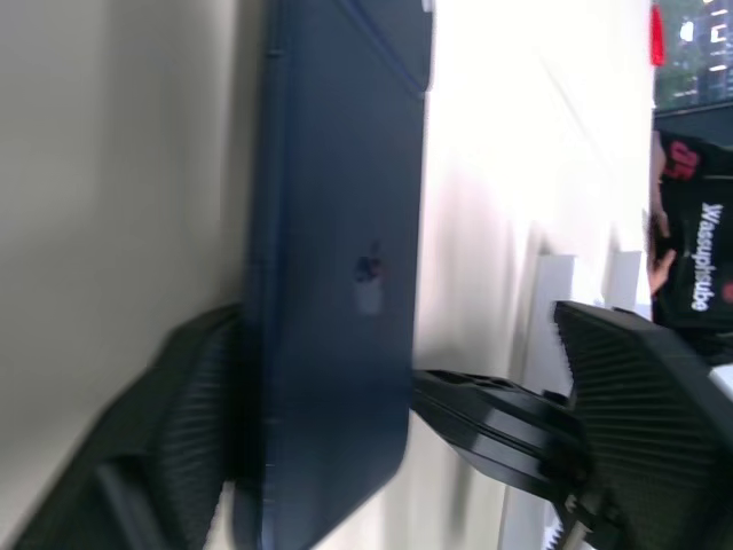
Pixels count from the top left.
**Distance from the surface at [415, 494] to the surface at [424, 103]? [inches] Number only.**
5.5

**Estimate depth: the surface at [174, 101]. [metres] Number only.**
0.085

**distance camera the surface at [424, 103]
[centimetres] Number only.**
13.3

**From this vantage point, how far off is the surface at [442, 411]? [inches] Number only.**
5.9

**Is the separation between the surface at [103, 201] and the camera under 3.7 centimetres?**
No.

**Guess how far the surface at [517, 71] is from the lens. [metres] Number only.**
0.221

